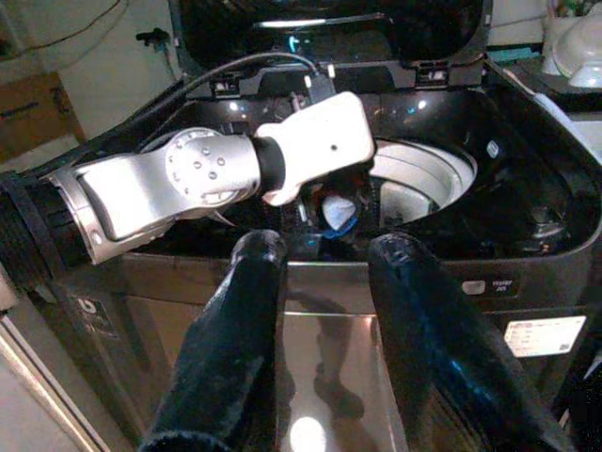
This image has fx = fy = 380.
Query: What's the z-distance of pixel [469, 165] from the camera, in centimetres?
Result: 55.4 cm
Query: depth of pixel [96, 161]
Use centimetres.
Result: 22.7 cm
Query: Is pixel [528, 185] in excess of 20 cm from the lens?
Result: yes
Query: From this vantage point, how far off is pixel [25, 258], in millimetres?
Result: 199 mm
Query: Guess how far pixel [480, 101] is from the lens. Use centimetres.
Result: 57.7 cm
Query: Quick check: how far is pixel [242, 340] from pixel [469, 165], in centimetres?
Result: 56.6 cm
